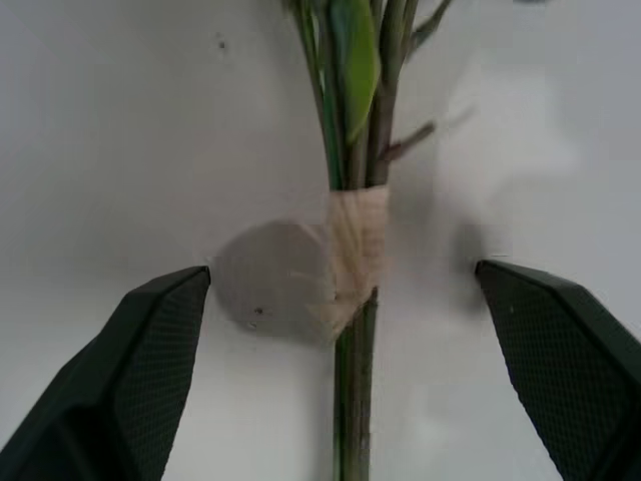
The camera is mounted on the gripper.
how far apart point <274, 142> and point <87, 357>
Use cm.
about 6.6 cm
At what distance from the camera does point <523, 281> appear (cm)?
about 8.3 cm
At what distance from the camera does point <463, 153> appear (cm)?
about 10.5 cm
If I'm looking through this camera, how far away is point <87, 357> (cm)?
about 6.1 cm
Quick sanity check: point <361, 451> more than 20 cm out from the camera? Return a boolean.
false
